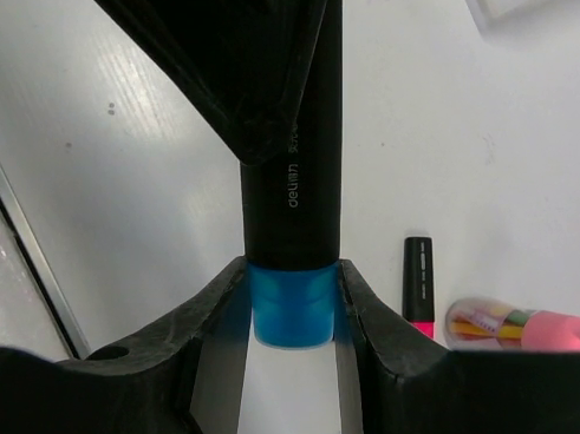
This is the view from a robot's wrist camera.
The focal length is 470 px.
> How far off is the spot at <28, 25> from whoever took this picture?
about 13.3 inches
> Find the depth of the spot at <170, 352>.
about 3.0 inches
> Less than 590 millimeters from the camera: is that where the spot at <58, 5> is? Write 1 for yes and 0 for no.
1
